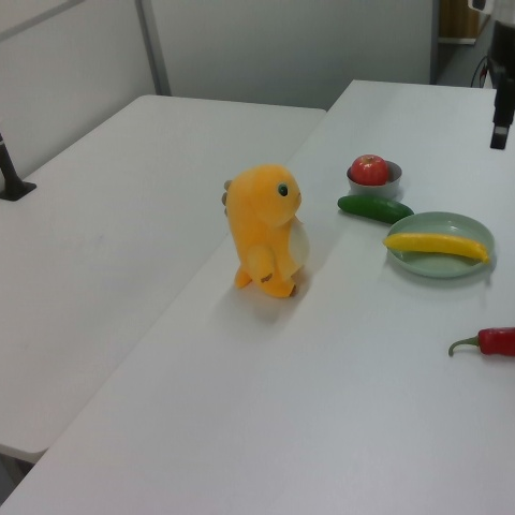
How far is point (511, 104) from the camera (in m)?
0.892
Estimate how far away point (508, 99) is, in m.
0.890
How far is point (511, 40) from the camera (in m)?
0.885
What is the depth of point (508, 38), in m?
0.886
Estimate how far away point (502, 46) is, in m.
0.896
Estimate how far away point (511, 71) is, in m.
0.903
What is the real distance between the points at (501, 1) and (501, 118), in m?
0.152
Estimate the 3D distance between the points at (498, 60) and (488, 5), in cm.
7.5
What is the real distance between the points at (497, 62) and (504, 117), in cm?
7.8
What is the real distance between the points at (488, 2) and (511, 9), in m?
0.050
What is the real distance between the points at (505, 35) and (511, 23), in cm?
2.1
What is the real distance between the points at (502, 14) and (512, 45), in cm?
4.3
